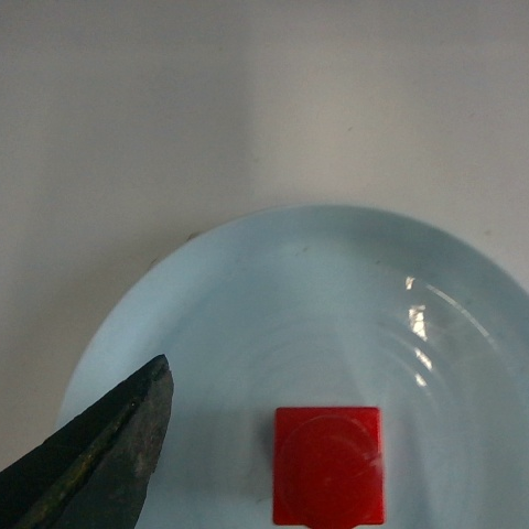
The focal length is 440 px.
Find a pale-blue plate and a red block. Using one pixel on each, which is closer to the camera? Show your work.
Pale-blue plate: at (319, 287), depth: about 17.9 cm
Red block: at (328, 466), depth: about 10.7 cm
Comparison: 10.7 < 17.9
Answer: red block
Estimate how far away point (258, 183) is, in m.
0.20
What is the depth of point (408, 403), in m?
0.16
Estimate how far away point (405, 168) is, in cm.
20.5
